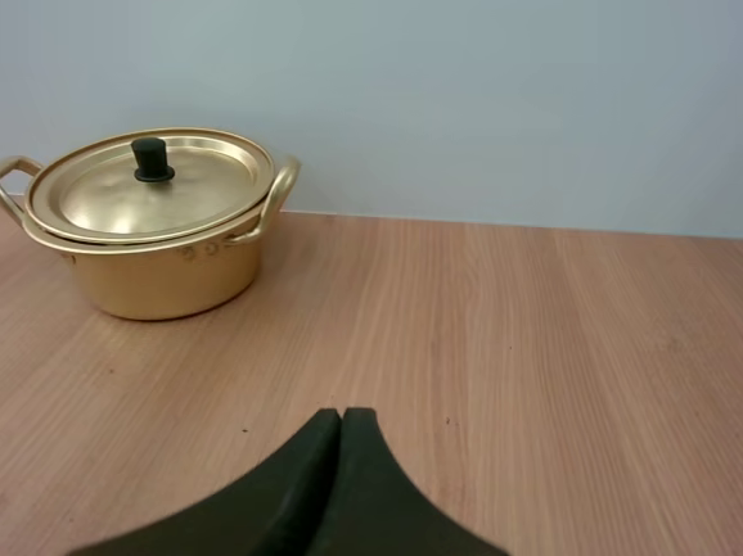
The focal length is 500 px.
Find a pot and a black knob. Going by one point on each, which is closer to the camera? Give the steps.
Pot: pixel (157, 230), depth ≈ 31.2 cm
Black knob: pixel (148, 148), depth ≈ 34.3 cm
Comparison: 31.2 < 34.3
Answer: pot
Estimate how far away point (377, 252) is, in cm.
43.6
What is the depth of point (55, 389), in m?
0.295
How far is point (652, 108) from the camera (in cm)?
41.2
